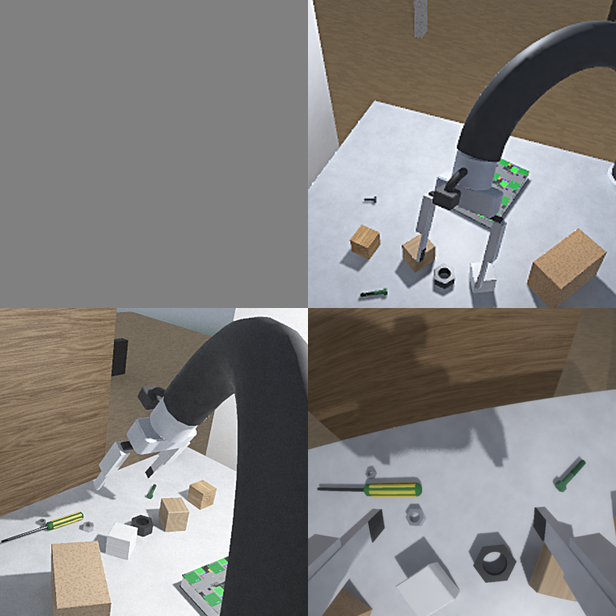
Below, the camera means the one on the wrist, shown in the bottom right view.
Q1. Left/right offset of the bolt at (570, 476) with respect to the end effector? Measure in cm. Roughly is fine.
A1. 13 right

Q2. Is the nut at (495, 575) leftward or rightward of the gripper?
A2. right

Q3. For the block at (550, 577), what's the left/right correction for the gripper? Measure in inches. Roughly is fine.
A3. 3 right

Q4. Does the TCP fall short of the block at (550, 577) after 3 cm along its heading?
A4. nope

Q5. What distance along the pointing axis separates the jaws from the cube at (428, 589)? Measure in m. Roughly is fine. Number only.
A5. 0.02

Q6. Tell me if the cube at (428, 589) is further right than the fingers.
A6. nope

